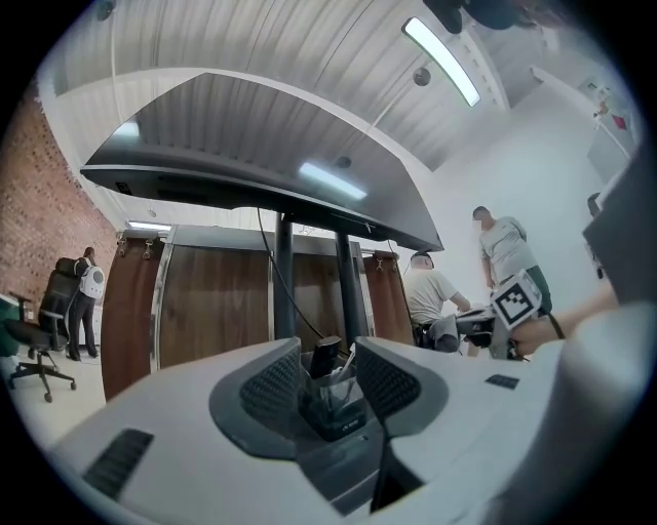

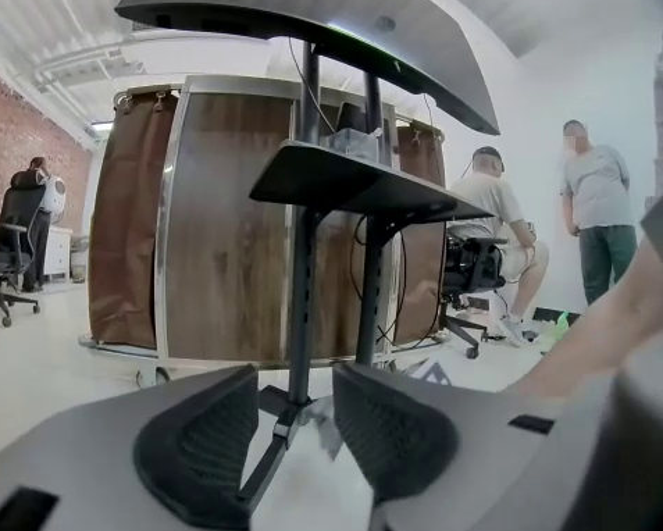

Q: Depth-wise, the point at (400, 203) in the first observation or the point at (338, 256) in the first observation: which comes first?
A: point at (338, 256) in the first observation
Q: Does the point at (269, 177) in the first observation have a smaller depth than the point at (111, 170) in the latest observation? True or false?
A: True.
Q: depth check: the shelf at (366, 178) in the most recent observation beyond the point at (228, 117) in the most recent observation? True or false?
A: False.
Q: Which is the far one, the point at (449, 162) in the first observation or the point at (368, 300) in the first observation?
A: point at (449, 162) in the first observation
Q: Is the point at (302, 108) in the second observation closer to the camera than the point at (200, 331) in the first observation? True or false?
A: False.
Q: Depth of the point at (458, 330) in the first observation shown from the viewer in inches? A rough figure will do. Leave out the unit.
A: 9
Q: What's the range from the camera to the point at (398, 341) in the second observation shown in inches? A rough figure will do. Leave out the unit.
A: 31
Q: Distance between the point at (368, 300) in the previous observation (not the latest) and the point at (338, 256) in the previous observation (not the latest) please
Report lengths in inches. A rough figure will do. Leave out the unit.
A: 9
